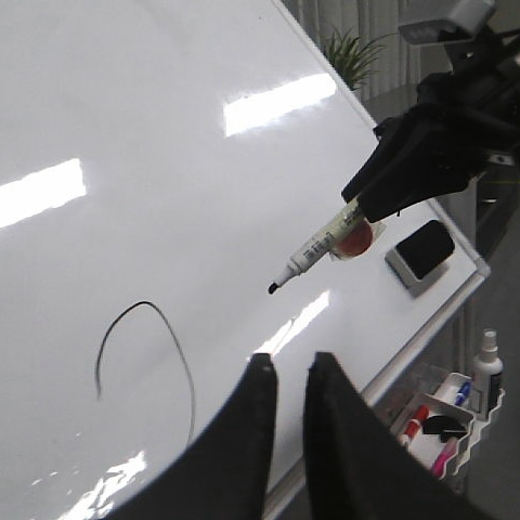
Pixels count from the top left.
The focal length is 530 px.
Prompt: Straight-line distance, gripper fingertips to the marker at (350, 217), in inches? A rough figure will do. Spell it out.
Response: ten inches

